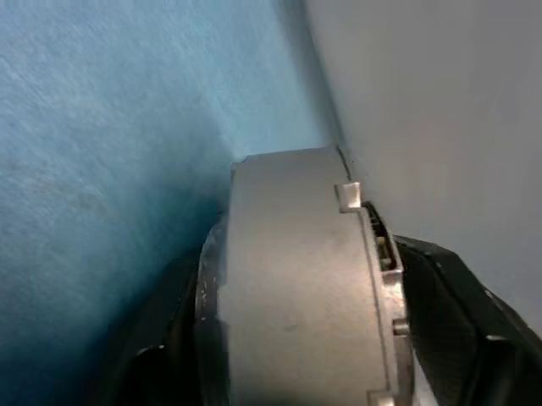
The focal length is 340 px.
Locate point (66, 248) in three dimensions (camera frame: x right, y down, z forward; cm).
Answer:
(-4.7, 0.9, 7.5)

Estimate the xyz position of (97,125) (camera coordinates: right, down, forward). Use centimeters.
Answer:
(-4.7, -2.2, 9.0)

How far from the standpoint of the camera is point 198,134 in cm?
13.7

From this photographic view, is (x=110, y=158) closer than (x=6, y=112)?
No

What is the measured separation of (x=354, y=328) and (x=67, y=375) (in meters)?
0.06

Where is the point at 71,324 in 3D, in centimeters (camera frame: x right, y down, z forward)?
(-4.4, 2.6, 7.2)

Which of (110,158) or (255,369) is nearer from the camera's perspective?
(255,369)

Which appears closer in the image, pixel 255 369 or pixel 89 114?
pixel 255 369

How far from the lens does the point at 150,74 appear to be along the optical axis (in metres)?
0.11

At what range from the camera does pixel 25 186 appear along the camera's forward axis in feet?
0.23

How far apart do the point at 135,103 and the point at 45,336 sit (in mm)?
70

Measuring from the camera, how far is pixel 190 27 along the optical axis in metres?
0.14

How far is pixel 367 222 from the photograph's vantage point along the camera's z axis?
73mm

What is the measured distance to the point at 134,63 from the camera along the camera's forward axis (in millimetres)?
107

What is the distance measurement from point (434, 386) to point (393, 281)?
1.15 inches

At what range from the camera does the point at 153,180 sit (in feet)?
0.34

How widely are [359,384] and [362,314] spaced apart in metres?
0.01

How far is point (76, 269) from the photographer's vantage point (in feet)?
0.25

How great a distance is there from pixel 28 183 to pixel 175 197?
0.05 meters

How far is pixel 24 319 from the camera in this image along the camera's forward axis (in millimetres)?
66

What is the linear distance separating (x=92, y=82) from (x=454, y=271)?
0.341 ft
